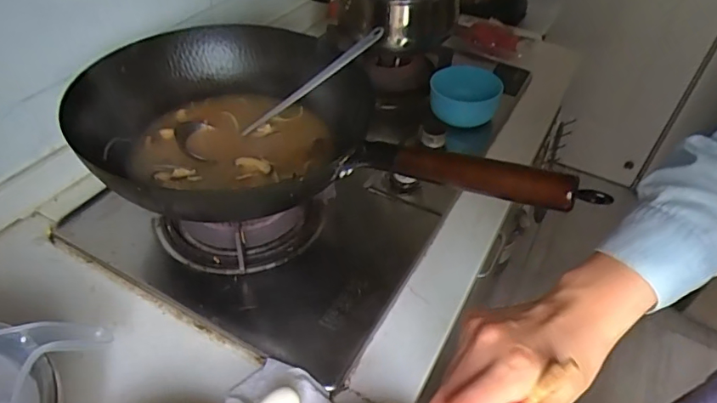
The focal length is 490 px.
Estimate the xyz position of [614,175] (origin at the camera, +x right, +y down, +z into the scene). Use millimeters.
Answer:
(950, -96, 1832)

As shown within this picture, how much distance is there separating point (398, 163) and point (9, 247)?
0.487 metres

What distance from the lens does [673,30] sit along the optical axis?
54.54 inches

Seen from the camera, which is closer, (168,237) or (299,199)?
(299,199)

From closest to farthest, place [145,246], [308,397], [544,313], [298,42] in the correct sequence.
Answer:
[544,313] < [308,397] < [145,246] < [298,42]

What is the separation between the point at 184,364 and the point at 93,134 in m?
0.244

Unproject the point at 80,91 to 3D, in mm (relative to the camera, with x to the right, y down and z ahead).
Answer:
(-259, -102, 460)

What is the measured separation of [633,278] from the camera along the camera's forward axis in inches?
12.73

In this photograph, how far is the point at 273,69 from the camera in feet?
2.121

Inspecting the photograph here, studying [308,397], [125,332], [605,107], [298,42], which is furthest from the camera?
[605,107]

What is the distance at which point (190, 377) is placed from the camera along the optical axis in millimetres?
492

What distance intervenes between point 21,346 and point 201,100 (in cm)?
37.0

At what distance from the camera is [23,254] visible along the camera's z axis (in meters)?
0.588

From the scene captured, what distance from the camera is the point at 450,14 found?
0.772 m

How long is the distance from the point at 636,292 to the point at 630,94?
1.421 m

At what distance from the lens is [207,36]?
2.169ft

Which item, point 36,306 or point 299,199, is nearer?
point 299,199

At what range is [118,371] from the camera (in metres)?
0.485

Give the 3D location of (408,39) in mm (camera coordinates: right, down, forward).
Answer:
(77, -251, 766)

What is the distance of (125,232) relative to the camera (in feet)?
1.946

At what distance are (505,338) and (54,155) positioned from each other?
61.9cm

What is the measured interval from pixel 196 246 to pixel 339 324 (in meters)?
0.202

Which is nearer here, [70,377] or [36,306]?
[70,377]
